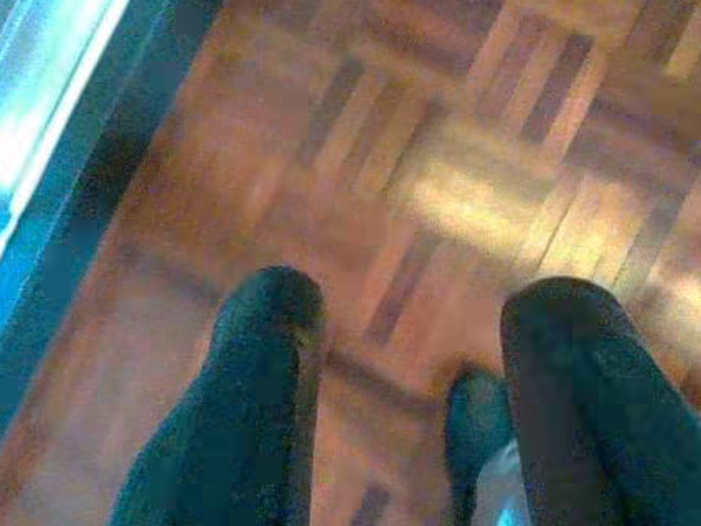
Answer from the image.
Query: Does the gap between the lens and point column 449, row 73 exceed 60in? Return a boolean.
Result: false
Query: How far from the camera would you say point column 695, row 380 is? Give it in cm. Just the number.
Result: 62.5
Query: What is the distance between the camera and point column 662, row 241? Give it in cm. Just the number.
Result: 63.6
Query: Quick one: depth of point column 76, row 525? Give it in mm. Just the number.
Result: 672
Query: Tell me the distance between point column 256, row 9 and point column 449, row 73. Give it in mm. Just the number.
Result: 208
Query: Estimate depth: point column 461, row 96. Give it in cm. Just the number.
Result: 66.2
